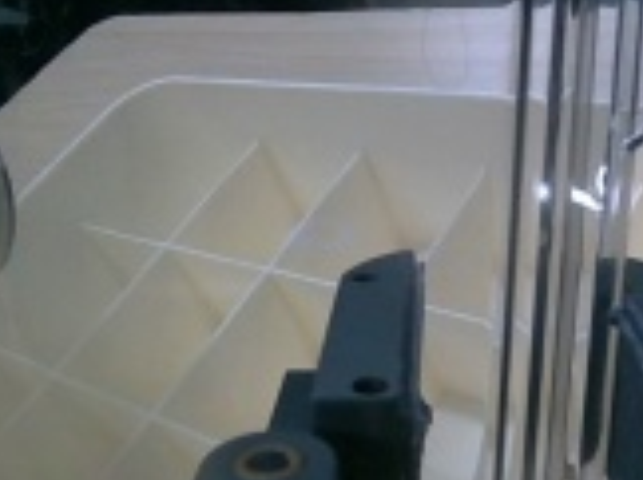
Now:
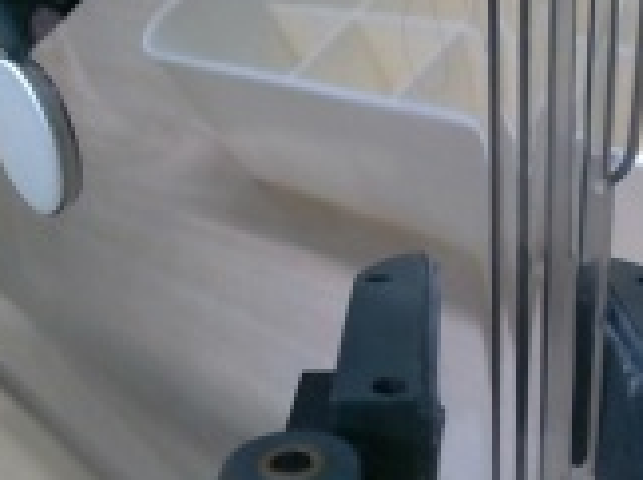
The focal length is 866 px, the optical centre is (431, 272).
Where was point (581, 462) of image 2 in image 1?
moved
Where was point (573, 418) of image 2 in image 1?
moved
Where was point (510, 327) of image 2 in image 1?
moved
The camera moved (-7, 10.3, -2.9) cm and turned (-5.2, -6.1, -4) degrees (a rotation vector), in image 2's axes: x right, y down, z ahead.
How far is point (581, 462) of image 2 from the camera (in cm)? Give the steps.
Match in image 1: it moved, so can't triangulate
Estimated depth ≈ 9.3 cm
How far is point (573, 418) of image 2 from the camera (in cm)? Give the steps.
Match in image 1: it moved, so can't triangulate
Estimated depth ≈ 9.0 cm
